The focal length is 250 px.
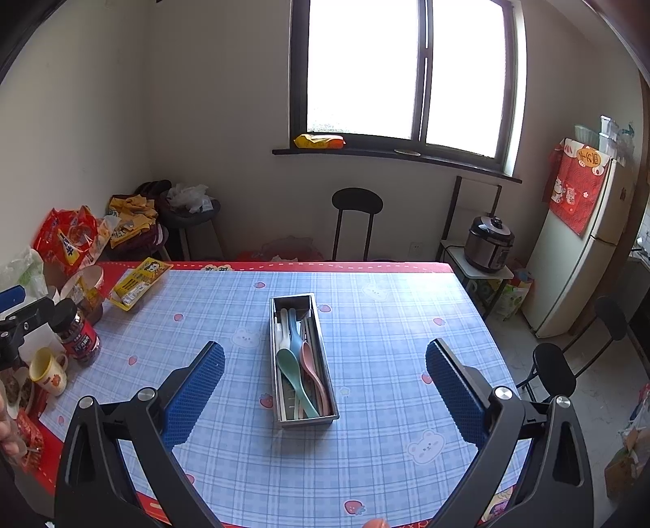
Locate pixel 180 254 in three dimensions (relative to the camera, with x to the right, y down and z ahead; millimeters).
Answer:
(-751, -82, 1158)

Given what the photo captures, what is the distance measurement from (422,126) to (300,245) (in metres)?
1.023

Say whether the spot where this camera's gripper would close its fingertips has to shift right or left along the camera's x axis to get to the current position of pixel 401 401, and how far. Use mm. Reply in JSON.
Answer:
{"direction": "right", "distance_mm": 136}

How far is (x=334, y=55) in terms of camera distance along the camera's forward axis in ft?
3.153

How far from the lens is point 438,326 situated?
523 millimetres

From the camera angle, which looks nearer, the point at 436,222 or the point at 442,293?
the point at 442,293

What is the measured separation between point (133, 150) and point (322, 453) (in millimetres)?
1509

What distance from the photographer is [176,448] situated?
11.06 inches

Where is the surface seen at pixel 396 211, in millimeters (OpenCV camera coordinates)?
(428, -344, 1396)

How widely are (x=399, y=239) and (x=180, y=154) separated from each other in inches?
55.41

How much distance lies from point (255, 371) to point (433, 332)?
38.5 centimetres

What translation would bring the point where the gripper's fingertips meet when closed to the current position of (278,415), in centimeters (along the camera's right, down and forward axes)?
(-6.9, 18.4, 20.1)

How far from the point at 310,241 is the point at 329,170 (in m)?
0.438

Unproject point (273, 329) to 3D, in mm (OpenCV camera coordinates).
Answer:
(-96, 114, 465)

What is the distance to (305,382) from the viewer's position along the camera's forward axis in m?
0.400

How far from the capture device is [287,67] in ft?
3.031

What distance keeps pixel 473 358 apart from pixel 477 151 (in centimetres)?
148.3

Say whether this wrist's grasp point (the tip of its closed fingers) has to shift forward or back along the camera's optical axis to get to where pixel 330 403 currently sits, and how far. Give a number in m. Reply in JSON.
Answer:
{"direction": "forward", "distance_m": 0.229}

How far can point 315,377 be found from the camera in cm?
39.2

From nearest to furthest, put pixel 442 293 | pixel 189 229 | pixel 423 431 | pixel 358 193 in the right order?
1. pixel 423 431
2. pixel 442 293
3. pixel 358 193
4. pixel 189 229

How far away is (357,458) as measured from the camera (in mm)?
302

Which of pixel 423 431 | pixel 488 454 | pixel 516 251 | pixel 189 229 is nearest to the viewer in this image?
pixel 488 454

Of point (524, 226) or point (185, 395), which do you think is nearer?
point (185, 395)

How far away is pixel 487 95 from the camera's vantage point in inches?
41.13

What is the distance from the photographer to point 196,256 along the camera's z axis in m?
1.423

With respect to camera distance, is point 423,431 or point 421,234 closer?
point 423,431

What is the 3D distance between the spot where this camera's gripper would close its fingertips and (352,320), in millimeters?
424
